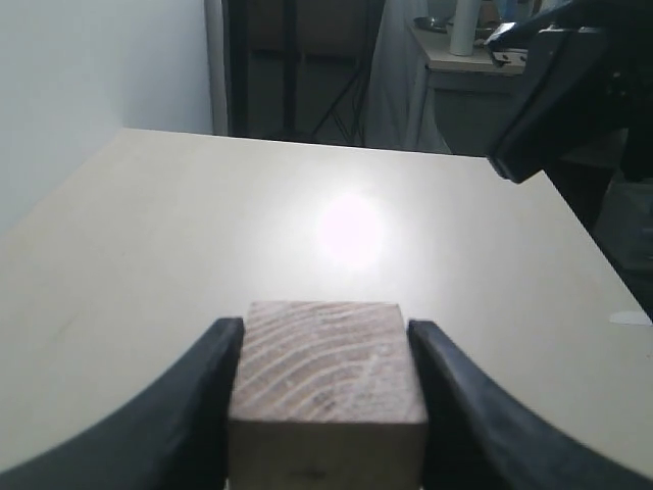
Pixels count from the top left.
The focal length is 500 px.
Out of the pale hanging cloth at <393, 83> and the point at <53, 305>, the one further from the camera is the pale hanging cloth at <393, 83>.
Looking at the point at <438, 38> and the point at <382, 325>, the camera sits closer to the point at <382, 325>.
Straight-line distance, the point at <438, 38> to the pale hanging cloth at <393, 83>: 418 millimeters.
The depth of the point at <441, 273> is 559 millimeters.
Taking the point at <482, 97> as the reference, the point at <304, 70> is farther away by 1659 millimeters.
